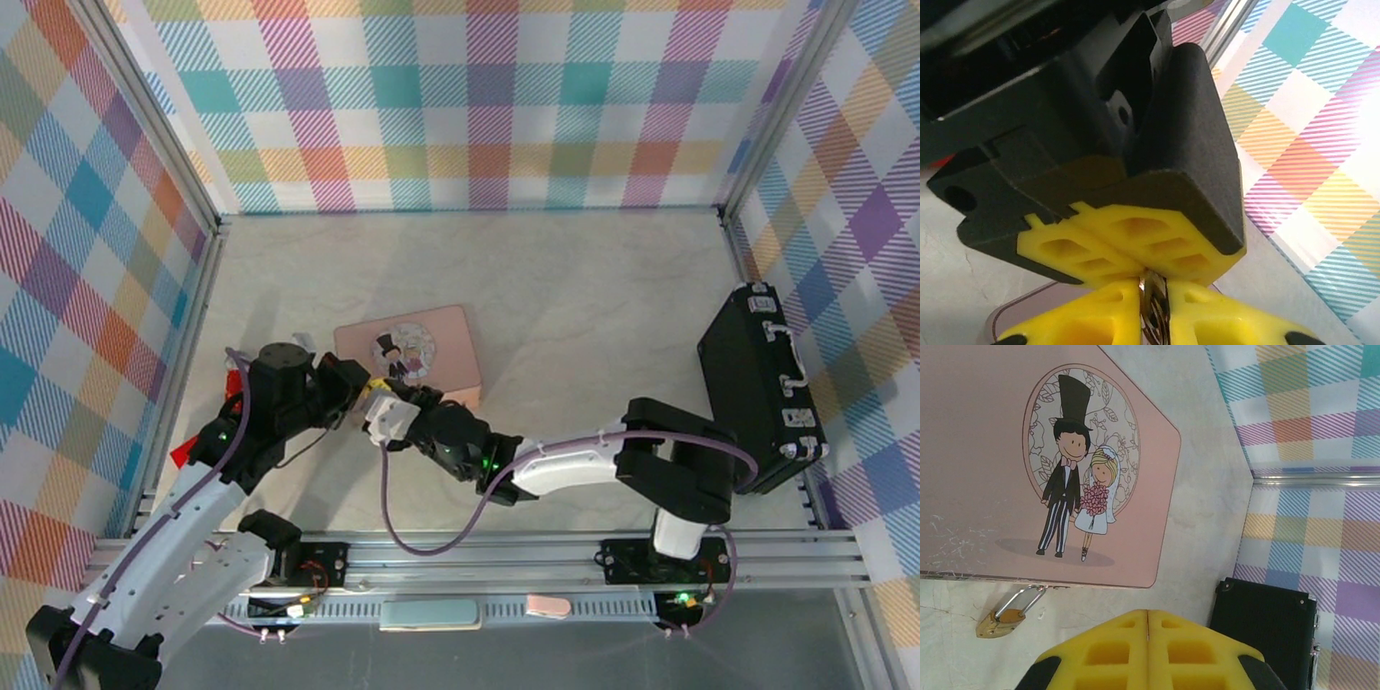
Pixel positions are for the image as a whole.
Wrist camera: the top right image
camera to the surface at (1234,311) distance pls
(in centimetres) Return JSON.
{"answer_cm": 7.3}
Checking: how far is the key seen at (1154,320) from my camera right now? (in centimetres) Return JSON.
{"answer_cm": 8.7}
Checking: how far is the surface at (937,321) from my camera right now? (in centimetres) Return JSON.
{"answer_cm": 24.5}
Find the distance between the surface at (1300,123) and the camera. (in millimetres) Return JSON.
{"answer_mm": 625}
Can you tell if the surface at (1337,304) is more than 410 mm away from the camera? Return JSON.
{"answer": true}
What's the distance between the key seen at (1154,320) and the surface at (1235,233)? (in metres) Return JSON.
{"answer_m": 0.033}
